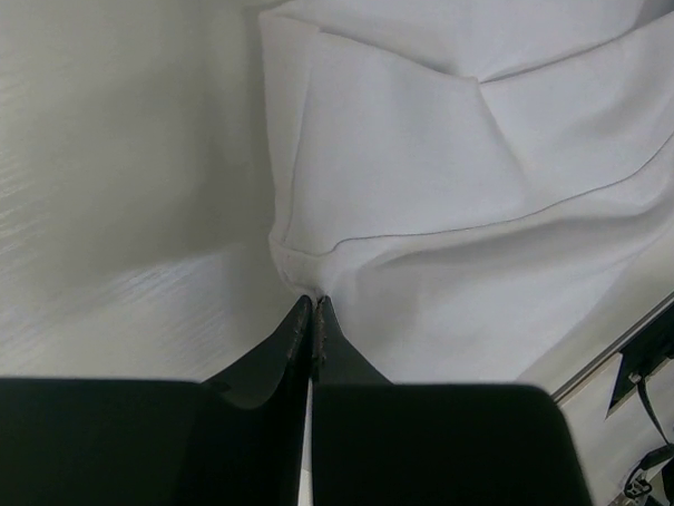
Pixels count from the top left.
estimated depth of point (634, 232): 0.31 meters
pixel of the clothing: (420, 162)
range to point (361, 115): 0.16 meters
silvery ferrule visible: false
